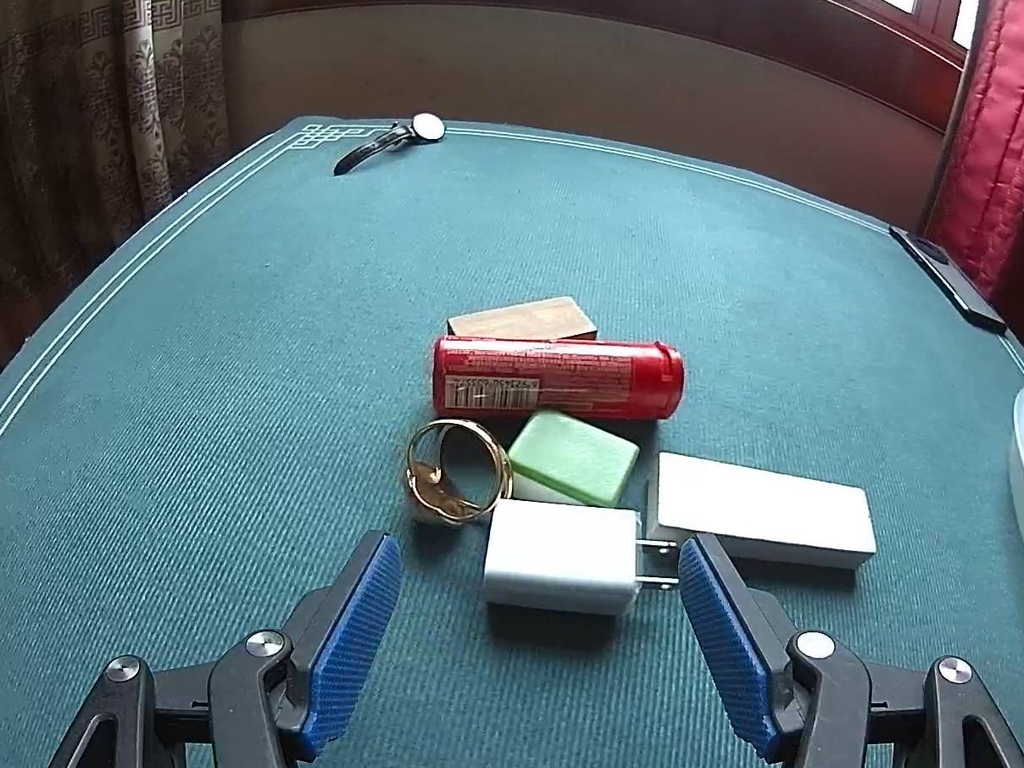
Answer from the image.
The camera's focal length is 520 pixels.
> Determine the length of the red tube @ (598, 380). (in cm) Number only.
8.9
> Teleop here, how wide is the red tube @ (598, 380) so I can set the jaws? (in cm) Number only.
2.4
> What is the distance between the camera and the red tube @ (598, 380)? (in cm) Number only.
18.1
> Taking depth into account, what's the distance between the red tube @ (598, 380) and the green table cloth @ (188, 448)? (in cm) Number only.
16.1
